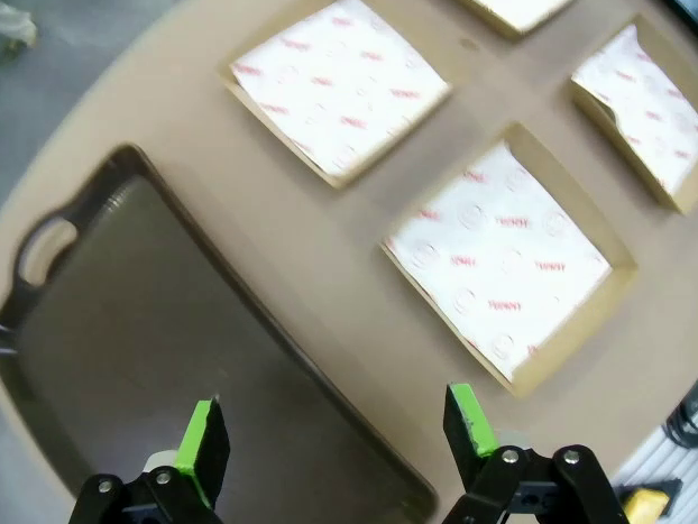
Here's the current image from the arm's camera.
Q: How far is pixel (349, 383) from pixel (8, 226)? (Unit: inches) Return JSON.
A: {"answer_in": 15.6}
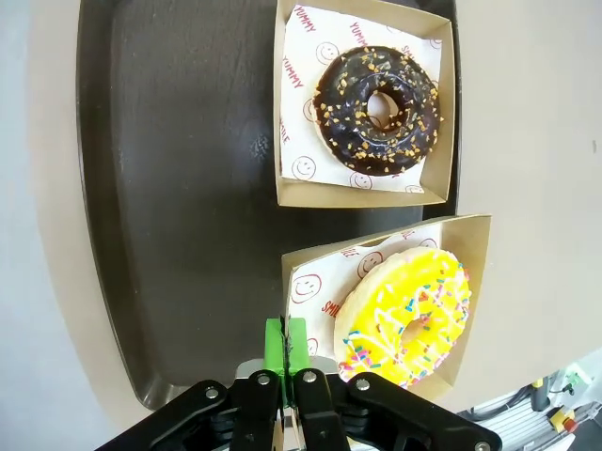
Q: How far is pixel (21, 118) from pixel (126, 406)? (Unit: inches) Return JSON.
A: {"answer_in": 12.0}
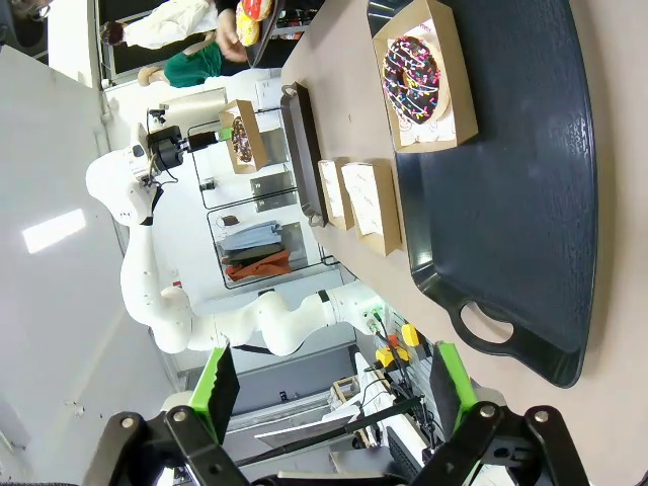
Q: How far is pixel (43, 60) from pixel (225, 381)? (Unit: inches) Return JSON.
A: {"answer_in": 190.8}
